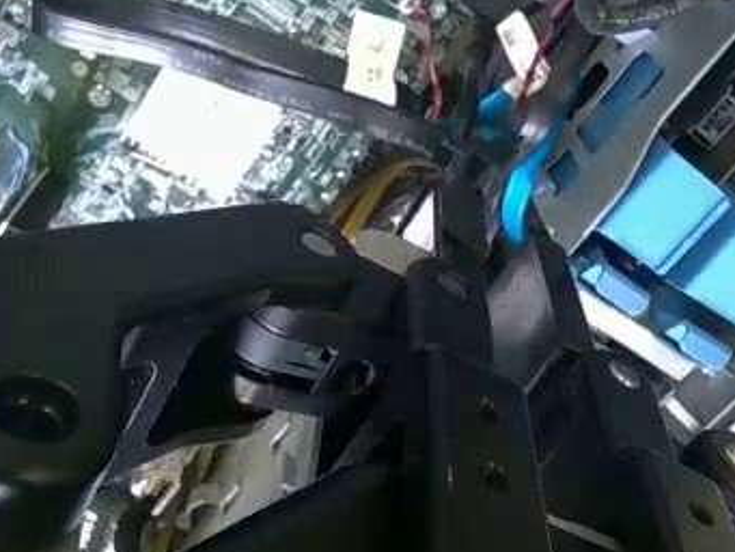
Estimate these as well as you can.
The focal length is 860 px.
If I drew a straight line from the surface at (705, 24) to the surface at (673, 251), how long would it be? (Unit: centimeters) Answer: 5.8 centimeters
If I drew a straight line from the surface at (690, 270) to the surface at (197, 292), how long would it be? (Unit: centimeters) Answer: 16.0 centimeters
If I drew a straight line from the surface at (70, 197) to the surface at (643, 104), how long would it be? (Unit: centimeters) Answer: 22.4 centimeters
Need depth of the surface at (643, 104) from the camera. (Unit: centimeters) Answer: 21.7 centimeters
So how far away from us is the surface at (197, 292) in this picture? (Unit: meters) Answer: 0.094 meters
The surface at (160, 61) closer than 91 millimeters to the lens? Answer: nope
